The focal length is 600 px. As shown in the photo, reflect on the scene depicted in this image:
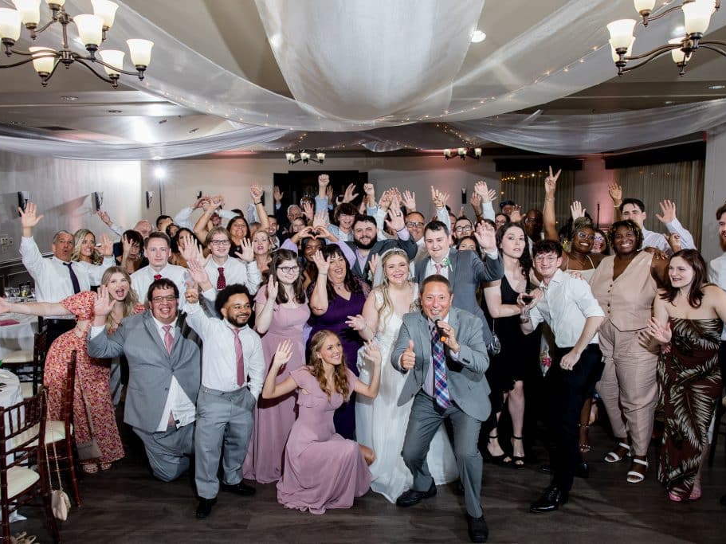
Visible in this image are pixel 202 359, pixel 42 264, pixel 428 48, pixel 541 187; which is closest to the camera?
pixel 428 48

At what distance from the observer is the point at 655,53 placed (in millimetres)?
3565

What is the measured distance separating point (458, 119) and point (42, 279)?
3681mm

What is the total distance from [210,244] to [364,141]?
2.04 meters

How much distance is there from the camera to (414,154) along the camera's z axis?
1295 cm

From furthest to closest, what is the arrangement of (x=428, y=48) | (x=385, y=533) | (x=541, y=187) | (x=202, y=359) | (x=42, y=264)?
(x=541, y=187), (x=42, y=264), (x=202, y=359), (x=385, y=533), (x=428, y=48)

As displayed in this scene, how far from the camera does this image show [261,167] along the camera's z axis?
44.3 feet

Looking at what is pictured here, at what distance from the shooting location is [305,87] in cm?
321

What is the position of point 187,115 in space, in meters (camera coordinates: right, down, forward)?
(-2.27, -2.03, 7.79)

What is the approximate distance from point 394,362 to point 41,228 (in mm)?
8927

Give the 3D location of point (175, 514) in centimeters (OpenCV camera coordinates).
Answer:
(-108, 140, 346)

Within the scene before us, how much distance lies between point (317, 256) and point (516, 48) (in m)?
1.76

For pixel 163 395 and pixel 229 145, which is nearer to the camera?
pixel 163 395

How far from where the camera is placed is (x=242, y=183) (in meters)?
13.5

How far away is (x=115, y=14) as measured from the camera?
318 cm

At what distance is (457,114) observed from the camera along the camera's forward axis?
463 cm

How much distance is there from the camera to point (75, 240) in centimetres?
530

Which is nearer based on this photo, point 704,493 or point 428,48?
point 428,48

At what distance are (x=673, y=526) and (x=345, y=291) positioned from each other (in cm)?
236

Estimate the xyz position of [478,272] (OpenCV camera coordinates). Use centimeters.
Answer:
(76, 0, 392)

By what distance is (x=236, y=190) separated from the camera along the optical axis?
13.5 m

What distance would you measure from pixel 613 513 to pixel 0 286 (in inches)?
338

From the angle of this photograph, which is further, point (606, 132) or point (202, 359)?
point (606, 132)
